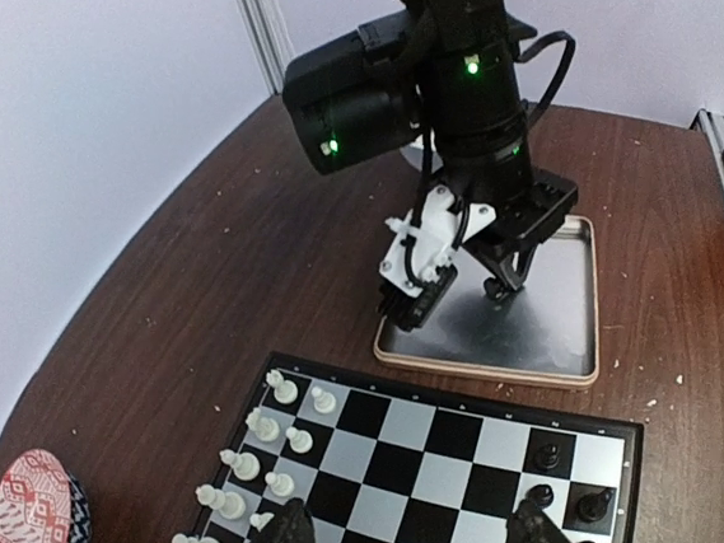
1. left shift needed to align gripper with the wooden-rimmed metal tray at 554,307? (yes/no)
No.
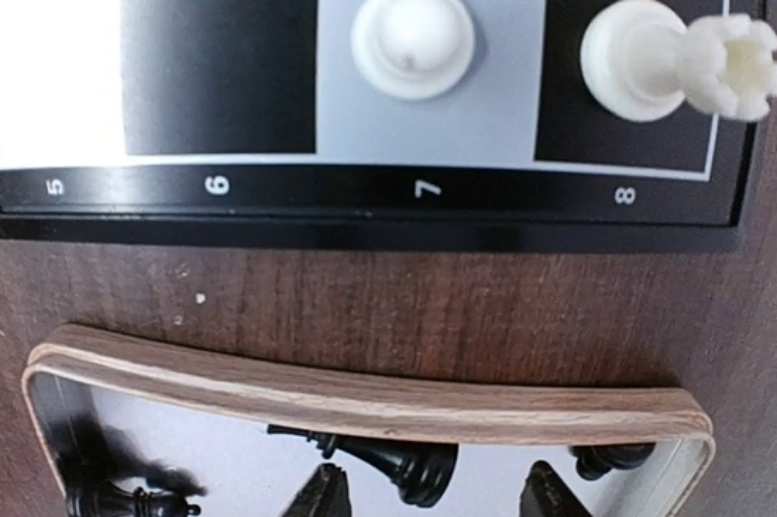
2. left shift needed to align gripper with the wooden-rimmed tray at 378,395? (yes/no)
Yes.
